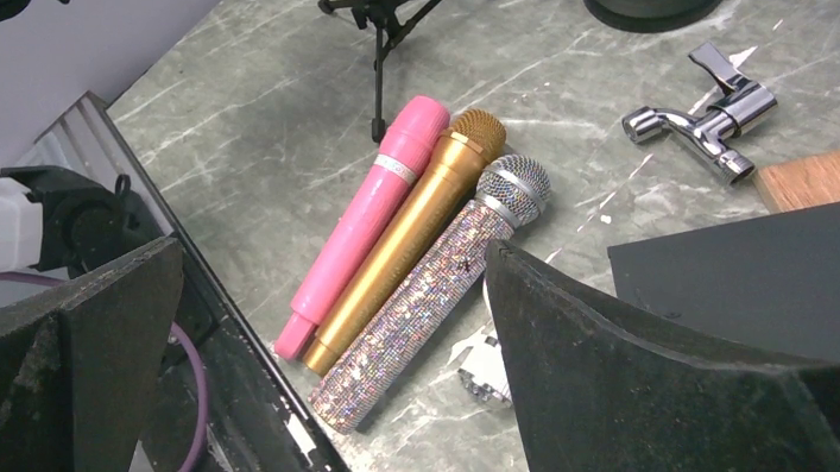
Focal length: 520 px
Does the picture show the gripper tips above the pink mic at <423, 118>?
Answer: No
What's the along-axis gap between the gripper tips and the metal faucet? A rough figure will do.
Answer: 18cm
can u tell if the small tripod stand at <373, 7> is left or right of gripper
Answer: Right
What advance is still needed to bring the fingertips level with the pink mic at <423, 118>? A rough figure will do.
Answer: 23cm
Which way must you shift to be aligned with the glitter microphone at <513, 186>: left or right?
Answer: Right
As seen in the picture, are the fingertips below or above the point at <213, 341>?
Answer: Above
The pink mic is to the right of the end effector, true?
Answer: Yes
